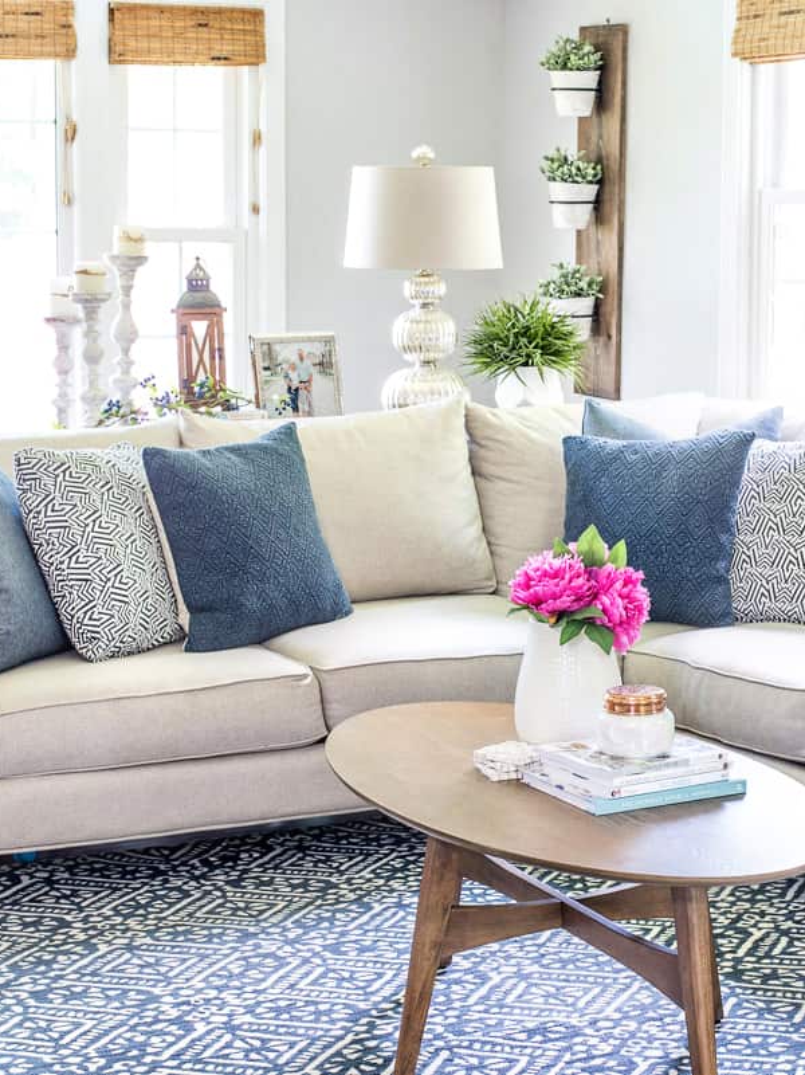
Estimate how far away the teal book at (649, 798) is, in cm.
300.2
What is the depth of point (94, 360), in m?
4.91
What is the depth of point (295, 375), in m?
5.26
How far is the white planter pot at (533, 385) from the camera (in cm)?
559.4
